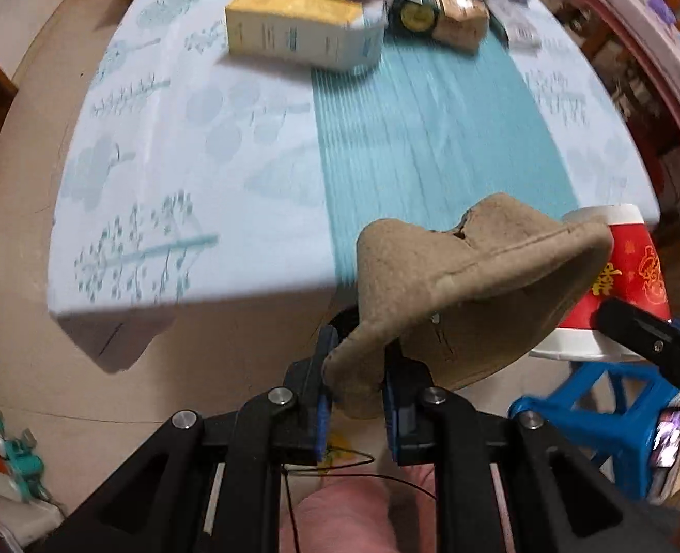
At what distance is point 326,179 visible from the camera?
20.7 centimetres

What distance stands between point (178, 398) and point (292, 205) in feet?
2.593

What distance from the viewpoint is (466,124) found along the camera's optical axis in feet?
0.738

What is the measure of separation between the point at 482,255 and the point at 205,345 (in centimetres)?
84.4

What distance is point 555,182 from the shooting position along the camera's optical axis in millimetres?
223

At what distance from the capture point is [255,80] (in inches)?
8.61

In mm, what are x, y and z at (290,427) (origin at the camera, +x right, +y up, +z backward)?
(-13, -38, -72)

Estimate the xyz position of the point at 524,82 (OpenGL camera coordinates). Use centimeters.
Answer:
(19.0, 19.8, -24.2)

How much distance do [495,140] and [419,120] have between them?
6.9 centimetres

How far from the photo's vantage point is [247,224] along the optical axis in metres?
0.197

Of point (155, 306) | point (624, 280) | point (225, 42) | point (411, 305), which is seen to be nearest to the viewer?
point (411, 305)

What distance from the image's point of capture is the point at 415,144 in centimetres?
21.7

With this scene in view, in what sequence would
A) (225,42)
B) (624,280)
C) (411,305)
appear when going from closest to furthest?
(411,305)
(624,280)
(225,42)

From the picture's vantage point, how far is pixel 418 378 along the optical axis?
85mm

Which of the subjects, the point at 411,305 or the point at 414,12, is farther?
the point at 414,12

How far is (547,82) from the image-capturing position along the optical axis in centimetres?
24.9

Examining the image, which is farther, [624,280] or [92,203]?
[92,203]

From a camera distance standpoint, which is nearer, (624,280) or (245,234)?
(624,280)

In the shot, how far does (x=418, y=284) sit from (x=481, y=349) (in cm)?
8.2

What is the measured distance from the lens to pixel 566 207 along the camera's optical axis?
0.220 m

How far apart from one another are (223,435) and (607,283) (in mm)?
169

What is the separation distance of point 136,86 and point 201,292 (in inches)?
8.39

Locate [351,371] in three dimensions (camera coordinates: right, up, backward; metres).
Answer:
(0.003, -0.026, -0.084)
